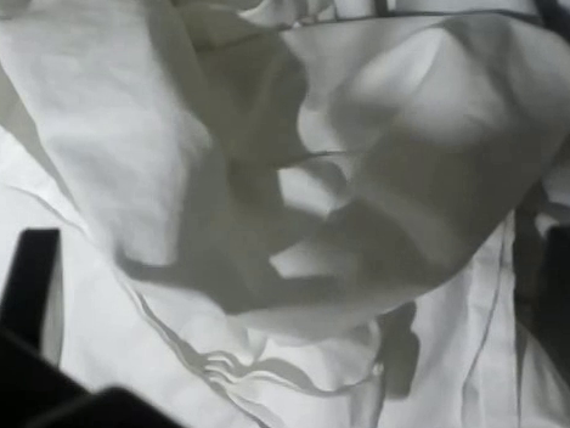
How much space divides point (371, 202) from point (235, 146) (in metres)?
0.043

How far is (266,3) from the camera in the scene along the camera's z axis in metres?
0.279

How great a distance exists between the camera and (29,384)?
0.103m

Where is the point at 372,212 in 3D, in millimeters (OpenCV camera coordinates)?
(23, -1, 252)

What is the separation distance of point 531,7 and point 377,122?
58mm

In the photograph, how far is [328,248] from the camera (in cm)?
24.8

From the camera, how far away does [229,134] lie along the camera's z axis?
0.870ft

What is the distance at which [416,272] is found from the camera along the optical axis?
247 mm

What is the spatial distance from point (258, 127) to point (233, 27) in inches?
1.38

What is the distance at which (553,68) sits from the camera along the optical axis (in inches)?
10.28

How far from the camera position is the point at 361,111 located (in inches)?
10.40

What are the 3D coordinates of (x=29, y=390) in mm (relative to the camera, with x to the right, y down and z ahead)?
(-30, 21, 102)

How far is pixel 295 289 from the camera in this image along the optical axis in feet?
0.792

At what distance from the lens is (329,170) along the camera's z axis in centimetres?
26.1

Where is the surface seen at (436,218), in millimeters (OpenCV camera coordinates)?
(40, 1, 252)

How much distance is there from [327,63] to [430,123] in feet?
0.122

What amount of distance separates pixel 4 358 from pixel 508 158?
181mm
